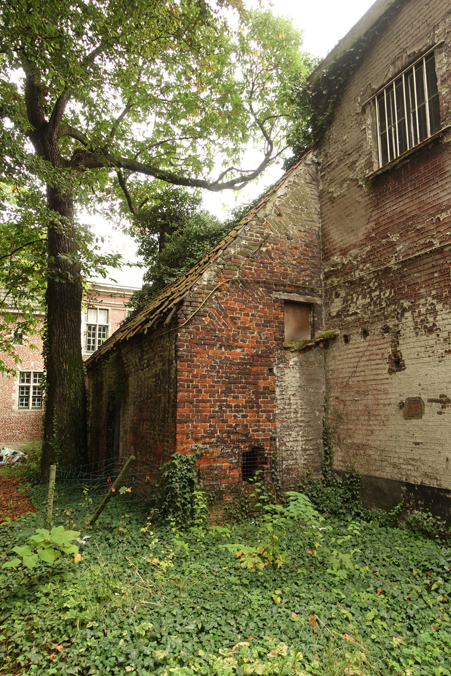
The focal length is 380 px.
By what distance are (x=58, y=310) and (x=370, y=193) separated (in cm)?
815

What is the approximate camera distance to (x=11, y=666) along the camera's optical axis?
3.17m

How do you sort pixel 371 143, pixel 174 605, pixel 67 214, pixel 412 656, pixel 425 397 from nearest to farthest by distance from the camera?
pixel 412 656 → pixel 174 605 → pixel 425 397 → pixel 371 143 → pixel 67 214

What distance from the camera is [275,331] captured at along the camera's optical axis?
7.46 m

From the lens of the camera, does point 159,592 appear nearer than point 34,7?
Yes

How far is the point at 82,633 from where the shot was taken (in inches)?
137

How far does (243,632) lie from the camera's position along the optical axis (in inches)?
142

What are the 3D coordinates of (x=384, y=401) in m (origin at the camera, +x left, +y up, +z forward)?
(-2.75, -1.10, 6.52)

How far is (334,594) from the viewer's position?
13.9ft

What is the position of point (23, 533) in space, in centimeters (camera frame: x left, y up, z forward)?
(258, -249, 483)

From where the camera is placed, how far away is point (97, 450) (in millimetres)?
11844

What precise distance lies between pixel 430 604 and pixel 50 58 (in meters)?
10.9

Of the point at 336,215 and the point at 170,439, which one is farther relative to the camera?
the point at 336,215

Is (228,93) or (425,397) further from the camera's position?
(228,93)

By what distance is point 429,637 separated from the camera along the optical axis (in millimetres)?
3510

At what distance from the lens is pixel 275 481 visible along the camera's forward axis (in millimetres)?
6969

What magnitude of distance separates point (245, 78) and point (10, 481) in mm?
17234

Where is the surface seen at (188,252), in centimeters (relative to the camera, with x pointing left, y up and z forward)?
(104, 241, 1066)

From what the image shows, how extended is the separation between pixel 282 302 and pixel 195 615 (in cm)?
538

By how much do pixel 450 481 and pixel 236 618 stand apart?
3.54 meters

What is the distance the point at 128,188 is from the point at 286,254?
9126 millimetres

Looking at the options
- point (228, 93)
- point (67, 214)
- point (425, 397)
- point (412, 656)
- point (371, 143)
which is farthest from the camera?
point (228, 93)

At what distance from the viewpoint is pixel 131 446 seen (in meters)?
8.63
